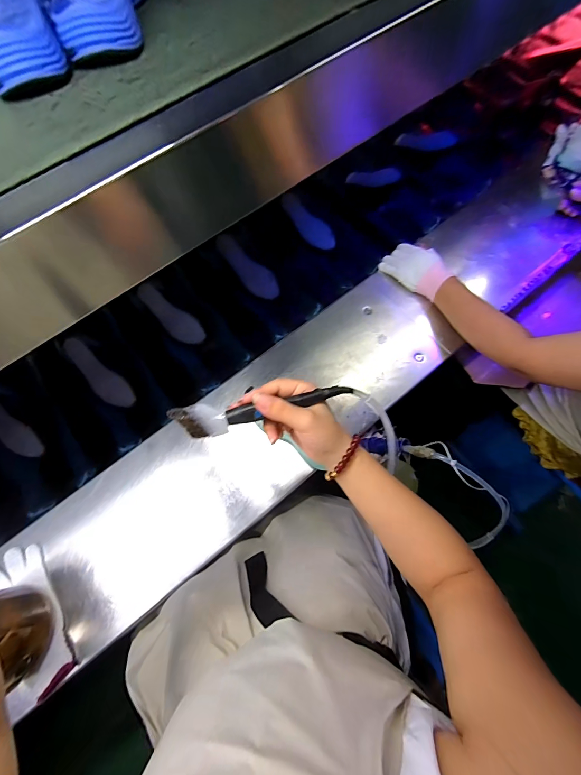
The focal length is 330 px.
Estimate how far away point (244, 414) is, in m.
0.316
